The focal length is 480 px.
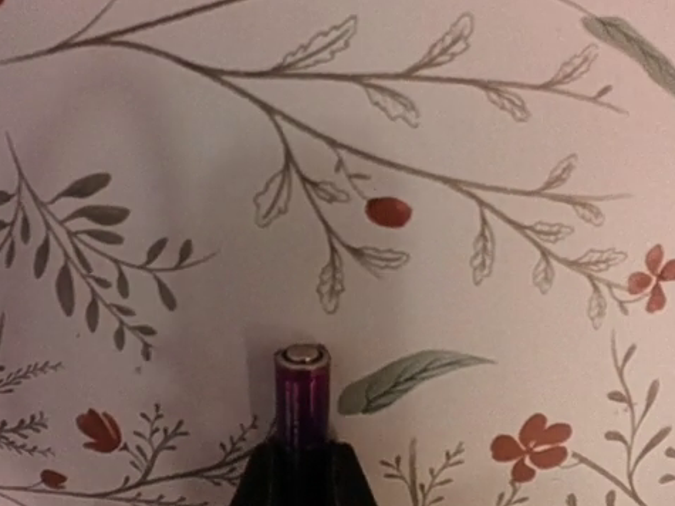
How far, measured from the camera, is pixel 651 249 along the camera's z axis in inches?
3.56

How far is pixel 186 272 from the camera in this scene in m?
0.090

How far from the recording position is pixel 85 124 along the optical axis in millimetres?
83

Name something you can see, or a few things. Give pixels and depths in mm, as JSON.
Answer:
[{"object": "battery", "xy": [300, 398], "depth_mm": 86}]

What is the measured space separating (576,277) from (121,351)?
0.095 m

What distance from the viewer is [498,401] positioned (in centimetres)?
9.7

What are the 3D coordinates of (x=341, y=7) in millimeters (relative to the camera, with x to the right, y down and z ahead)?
(1, -44, 80)

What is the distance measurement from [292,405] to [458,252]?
42 millimetres

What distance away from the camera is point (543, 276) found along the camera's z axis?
9.1cm

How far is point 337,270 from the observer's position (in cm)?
9.0

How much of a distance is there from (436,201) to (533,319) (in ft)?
0.105

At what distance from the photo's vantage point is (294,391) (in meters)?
0.086

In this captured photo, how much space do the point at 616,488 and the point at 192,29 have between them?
0.146 meters

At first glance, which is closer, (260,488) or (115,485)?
(260,488)

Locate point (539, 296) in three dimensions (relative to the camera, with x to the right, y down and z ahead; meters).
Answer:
(0.041, 0.009, 0.092)

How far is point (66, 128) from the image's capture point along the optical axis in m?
0.083
